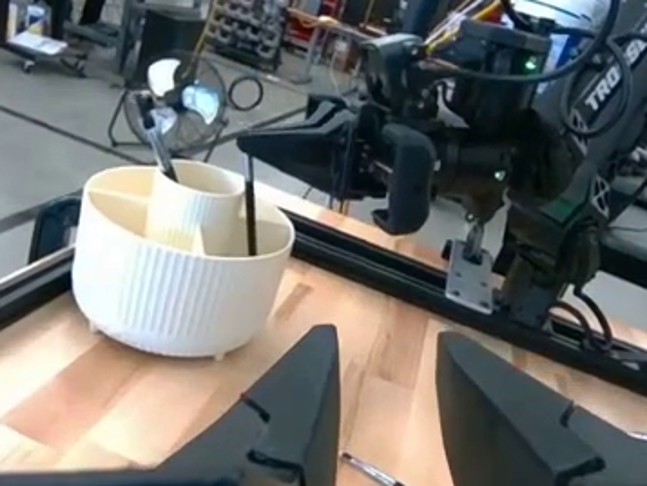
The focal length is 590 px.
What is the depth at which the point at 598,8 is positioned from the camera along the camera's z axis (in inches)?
17.70

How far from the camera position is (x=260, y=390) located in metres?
0.079

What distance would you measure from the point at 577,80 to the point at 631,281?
1.670 ft

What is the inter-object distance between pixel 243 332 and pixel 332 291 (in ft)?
0.564

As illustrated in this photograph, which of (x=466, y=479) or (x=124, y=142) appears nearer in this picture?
(x=466, y=479)

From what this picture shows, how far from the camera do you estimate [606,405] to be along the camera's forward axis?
0.526 metres

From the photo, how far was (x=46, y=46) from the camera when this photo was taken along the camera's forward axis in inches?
150.42

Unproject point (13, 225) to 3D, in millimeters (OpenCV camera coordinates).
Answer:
(-1120, -62, 2152)

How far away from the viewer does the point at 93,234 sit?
0.376 metres

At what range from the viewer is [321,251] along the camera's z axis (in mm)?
614

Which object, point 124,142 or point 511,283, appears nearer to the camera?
point 511,283

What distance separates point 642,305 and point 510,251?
37.7 centimetres

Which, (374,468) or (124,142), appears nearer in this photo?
(374,468)

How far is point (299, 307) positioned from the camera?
1.721 ft

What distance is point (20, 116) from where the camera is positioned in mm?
3119

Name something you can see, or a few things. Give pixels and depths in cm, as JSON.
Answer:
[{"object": "thin dark brush", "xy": [251, 214], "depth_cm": 42.6}, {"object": "cream cup", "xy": [182, 258], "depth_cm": 36.0}]

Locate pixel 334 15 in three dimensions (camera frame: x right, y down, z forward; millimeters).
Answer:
(89, -1772, 4593)

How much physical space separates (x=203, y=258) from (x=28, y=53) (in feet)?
13.234
